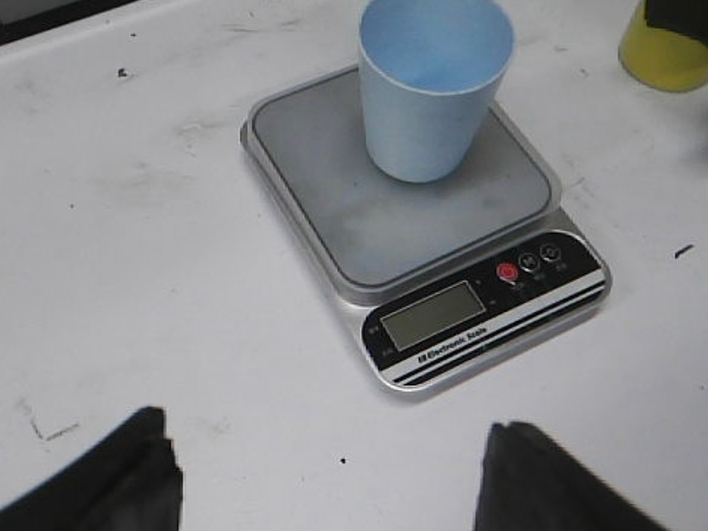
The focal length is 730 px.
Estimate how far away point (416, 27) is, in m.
0.380
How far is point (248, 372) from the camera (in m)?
0.395
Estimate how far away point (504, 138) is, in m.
0.431
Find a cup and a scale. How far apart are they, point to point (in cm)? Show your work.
Cup: at (437, 39), depth ~ 38.6 cm
Scale: at (450, 272), depth ~ 40.3 cm
Gap across the image ~ 12.1 cm
Depth gap = 40.3 - 38.6 = 1.7 cm
Distance = sqrt(gap across the image**2 + depth gap**2) = sqrt(12.1**2 + 1.7**2) = 12.2 cm
